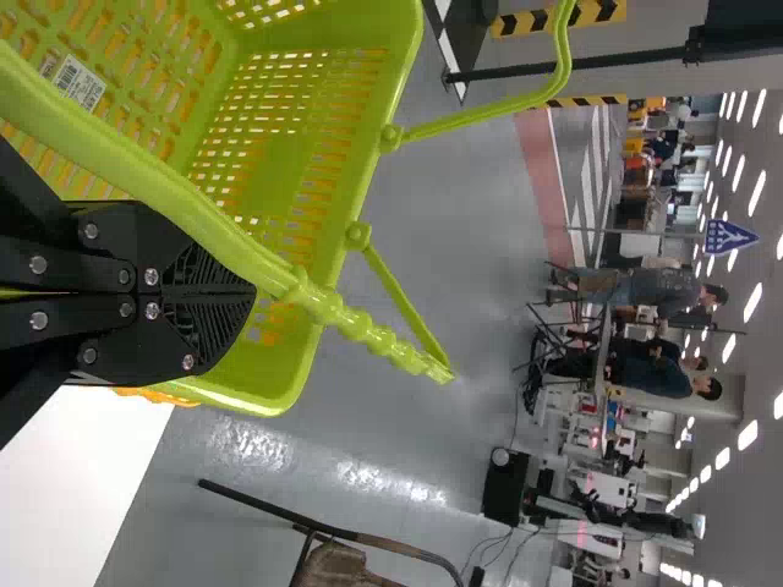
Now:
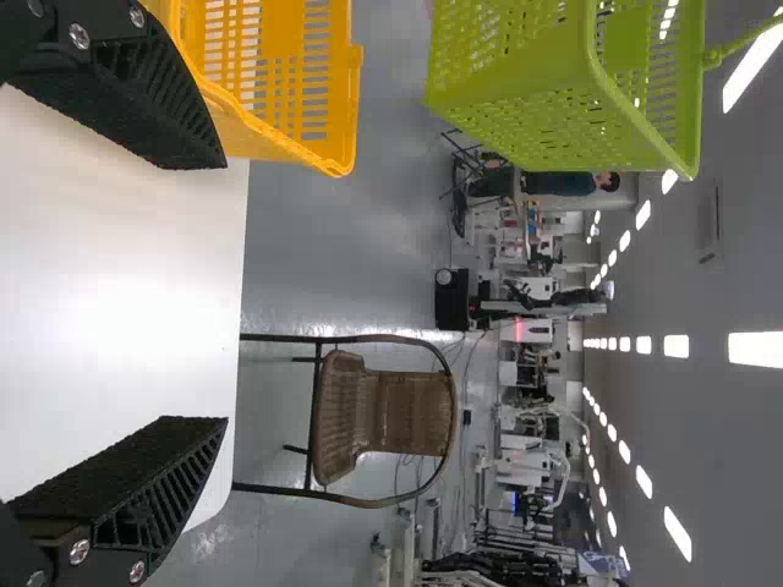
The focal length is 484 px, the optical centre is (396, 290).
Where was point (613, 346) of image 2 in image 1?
[699, 584]
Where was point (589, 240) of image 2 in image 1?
[678, 445]
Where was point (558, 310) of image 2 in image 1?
[630, 532]
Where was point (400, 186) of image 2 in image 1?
[470, 350]
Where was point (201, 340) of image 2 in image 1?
out of view
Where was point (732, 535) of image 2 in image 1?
out of view
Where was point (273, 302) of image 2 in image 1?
[289, 456]
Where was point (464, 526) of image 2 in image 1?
out of view
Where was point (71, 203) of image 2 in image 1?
out of view
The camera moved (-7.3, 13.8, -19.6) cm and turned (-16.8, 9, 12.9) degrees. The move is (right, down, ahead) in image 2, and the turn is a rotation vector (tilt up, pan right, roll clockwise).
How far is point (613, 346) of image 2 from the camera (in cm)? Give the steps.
Match in image 1: (699, 584)
Lens distortion: small
Corrected for the turn = (699, 584) rotated by (16.8, -9, -12.9) degrees = (612, 349)
Disparity in y = 349 − 346 = 3 px, too small to triangulate
Depth ≈ 870.8 cm
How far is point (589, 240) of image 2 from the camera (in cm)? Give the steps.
Match in image 1: (678, 445)
Lens distortion: small
Corrected for the turn = (678, 445) rotated by (16.8, -9, -12.9) degrees = (587, 242)
Disparity in x = 587 − 589 = -2 px, too small to triangulate
Depth ≈ 851.8 cm
